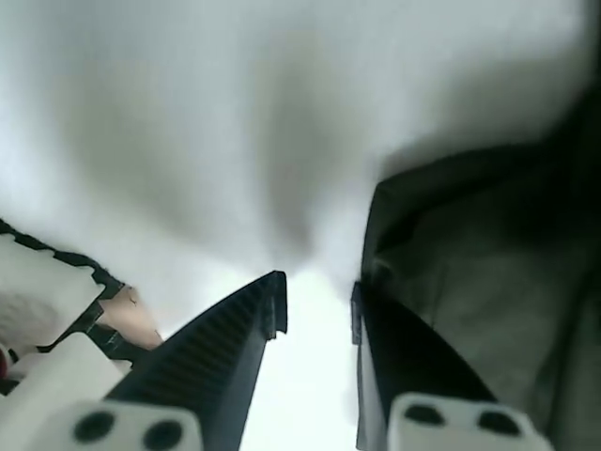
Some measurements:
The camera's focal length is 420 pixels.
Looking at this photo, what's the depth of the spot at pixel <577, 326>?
4.1 inches
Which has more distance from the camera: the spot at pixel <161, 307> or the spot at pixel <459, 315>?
the spot at pixel <161, 307>
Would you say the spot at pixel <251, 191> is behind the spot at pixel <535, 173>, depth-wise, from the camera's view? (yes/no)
yes
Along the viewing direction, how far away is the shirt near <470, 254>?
4.0 inches
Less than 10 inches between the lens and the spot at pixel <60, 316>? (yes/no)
yes
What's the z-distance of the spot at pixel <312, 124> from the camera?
3.7 inches
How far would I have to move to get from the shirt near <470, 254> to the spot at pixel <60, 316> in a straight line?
5.0 inches
